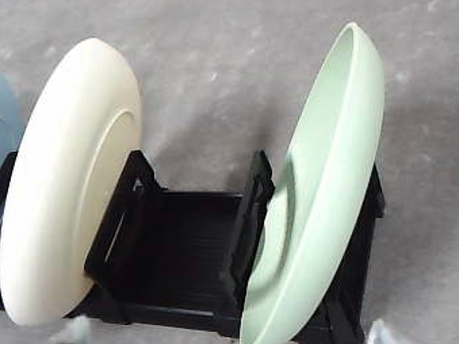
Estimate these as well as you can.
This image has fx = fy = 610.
**Question:** If you faced the camera, which of your ears, right or left, would be nearer to the white plate at (81, 134)?
**Answer:** right

**Question:** Should the operator aim the camera further left or right to frame the white plate at (81, 134) in the middle?
**Answer:** left

